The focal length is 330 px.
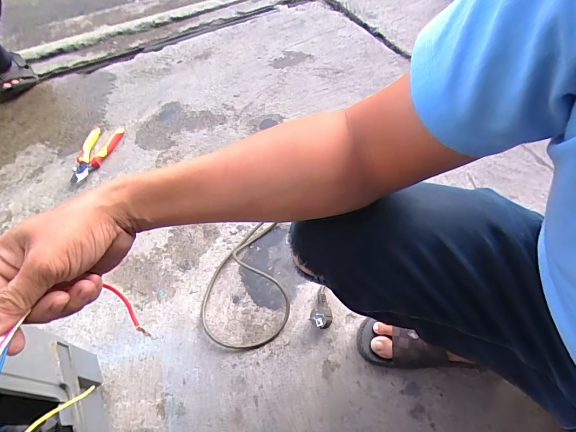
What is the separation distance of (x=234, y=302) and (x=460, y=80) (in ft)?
1.791

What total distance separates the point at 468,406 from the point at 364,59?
3.439 ft

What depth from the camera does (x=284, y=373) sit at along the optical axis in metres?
0.564

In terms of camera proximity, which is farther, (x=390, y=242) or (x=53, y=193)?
(x=53, y=193)

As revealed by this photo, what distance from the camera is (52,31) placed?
1.657 metres

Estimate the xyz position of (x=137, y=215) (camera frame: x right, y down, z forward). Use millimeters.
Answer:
(-130, -1, 278)

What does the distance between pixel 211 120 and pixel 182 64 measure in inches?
14.57

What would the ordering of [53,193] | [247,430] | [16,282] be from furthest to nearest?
[53,193] → [247,430] → [16,282]

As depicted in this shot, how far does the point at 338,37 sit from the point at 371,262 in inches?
46.66

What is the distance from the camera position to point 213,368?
22.41 inches

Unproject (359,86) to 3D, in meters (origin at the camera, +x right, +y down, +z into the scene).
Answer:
(0.220, -0.404, 1.019)

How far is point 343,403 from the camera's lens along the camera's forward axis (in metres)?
0.537

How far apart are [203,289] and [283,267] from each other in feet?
0.546

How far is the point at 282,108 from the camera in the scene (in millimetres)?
962

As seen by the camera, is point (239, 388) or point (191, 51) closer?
point (239, 388)

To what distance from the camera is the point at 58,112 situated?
1.003 meters

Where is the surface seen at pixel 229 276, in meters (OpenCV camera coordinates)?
(-0.120, 0.125, 0.667)

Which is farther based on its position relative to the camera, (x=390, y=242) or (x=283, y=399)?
(x=283, y=399)

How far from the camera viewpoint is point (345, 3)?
152.4cm

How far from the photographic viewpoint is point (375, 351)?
1.835ft

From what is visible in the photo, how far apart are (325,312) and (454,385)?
9.41 inches

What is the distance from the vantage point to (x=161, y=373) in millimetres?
570

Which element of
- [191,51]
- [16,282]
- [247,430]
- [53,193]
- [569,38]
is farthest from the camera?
[191,51]
